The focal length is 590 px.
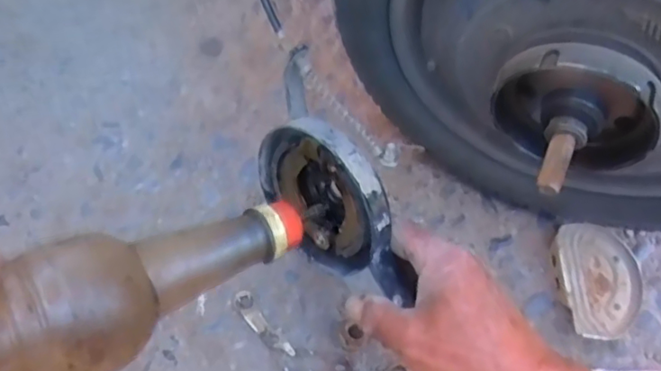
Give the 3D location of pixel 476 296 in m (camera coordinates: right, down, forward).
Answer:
(0.080, 0.061, 0.321)

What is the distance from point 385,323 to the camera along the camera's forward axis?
0.339 meters

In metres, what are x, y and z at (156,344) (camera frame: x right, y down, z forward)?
(-0.142, 0.130, 0.479)

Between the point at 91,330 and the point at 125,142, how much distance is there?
32.2 cm

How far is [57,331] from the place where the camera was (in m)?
0.254

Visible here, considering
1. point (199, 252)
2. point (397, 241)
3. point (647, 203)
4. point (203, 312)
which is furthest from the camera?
point (203, 312)

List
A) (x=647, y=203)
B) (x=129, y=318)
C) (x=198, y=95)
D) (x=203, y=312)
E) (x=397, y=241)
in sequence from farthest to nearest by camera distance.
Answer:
(x=198, y=95) > (x=203, y=312) > (x=647, y=203) > (x=397, y=241) > (x=129, y=318)

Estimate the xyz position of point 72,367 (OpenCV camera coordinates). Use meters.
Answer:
(-0.117, 0.082, 0.265)

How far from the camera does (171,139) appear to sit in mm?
558

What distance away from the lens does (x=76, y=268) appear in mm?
268

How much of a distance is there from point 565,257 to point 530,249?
0.031 metres

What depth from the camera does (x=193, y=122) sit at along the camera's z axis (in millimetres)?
568

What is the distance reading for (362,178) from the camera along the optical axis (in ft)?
1.108

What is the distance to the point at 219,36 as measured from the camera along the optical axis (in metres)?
0.605

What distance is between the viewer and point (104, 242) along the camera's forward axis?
297 millimetres

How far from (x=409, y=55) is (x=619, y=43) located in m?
0.146

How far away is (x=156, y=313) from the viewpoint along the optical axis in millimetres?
295

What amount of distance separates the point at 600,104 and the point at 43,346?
12.26 inches

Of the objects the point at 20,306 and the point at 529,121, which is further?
the point at 529,121

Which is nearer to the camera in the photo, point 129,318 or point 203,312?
point 129,318

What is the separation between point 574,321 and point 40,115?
0.520 m

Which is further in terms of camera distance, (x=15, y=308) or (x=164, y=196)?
(x=164, y=196)
